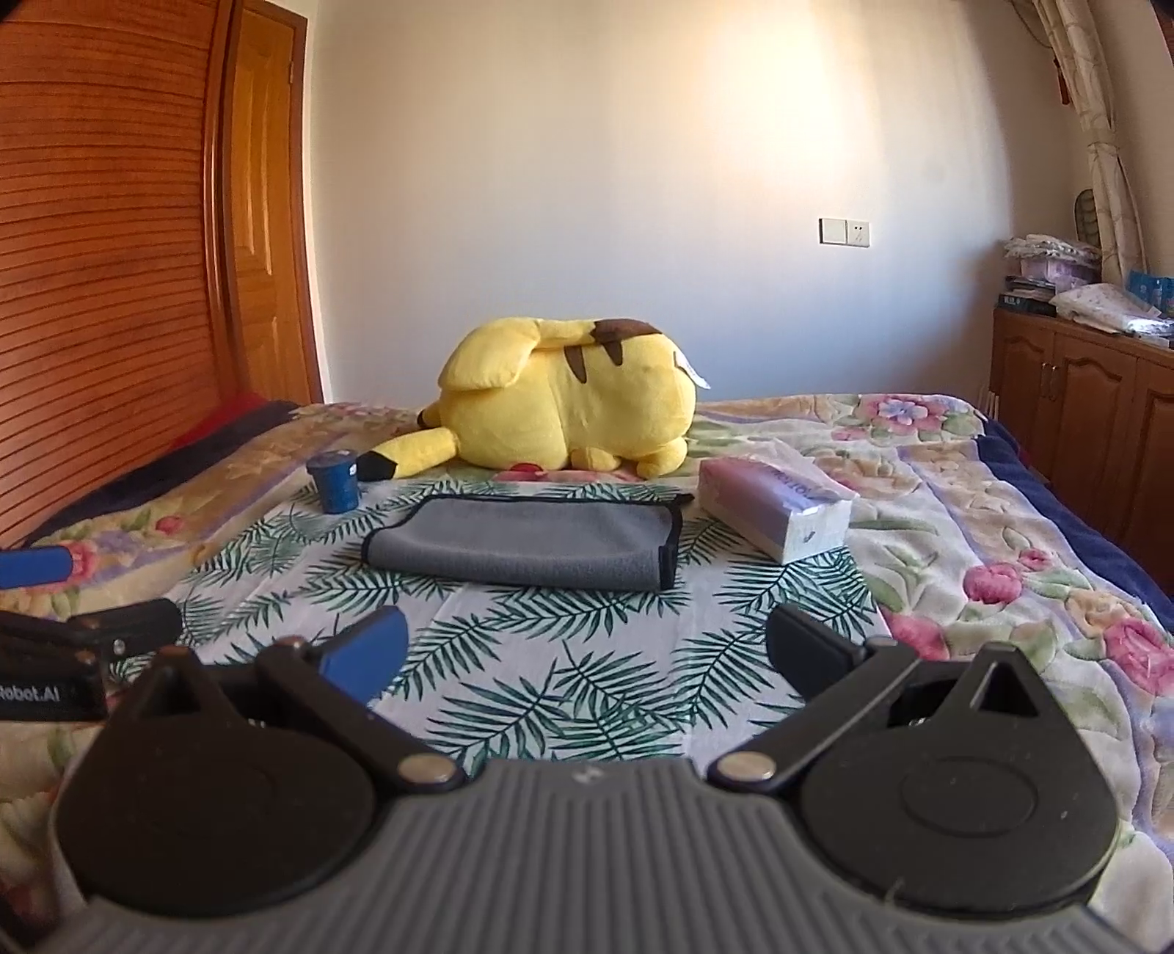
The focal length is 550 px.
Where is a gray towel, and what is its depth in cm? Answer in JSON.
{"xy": [523, 541], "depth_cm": 52.3}
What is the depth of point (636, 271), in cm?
165.3
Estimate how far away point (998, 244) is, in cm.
132.8
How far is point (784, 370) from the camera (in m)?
1.677
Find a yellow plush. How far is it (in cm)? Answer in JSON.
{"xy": [588, 395], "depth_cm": 75.9}
